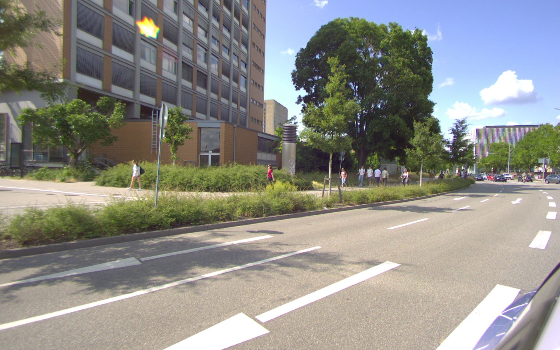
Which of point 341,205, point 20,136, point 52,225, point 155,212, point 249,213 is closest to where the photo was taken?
point 52,225

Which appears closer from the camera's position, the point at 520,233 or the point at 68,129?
the point at 520,233

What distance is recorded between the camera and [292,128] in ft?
63.7

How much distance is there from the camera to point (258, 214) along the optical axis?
9.28 m

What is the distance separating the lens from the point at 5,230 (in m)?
5.45

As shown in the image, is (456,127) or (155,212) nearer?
(155,212)

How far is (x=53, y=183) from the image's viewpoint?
19.2 m

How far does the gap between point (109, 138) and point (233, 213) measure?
18153mm

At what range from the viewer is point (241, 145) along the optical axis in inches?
1063

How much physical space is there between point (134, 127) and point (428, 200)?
24.1 metres

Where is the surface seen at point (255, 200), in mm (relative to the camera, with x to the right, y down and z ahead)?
(-667, 897, 9220)

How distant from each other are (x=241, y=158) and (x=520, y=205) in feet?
66.0

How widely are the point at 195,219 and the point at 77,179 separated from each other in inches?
691

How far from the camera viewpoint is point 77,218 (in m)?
6.17

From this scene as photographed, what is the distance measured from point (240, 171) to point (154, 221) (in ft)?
33.1

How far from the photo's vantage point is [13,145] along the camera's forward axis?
2132cm

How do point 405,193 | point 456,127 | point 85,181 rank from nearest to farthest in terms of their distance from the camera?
1. point 405,193
2. point 85,181
3. point 456,127

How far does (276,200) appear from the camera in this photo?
9985 millimetres

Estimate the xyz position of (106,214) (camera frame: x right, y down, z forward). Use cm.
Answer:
(-384, 93, 656)

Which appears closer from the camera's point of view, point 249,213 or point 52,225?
point 52,225

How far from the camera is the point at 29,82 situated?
5.69 meters

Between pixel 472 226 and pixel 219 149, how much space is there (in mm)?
19237

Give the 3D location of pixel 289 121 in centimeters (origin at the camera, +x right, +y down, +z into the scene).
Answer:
(106, -397, 2380)
